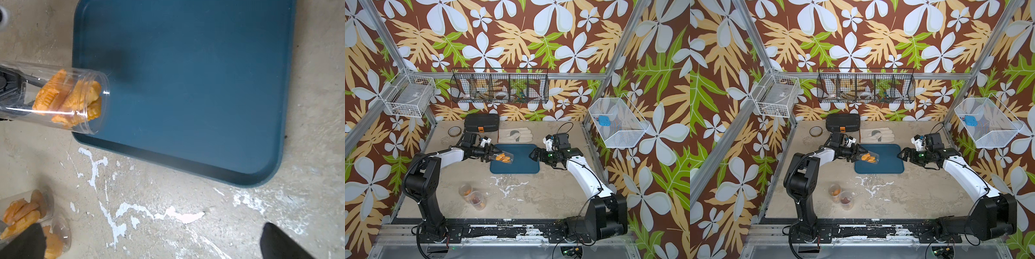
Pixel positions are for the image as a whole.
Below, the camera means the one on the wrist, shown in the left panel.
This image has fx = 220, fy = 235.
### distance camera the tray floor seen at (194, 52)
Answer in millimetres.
245

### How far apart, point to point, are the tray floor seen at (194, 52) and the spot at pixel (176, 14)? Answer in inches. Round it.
2

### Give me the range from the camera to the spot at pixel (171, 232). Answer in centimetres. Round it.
28

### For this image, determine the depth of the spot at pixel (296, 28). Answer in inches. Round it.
8

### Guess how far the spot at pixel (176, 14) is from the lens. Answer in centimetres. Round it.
25

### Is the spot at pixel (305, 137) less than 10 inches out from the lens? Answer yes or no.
yes

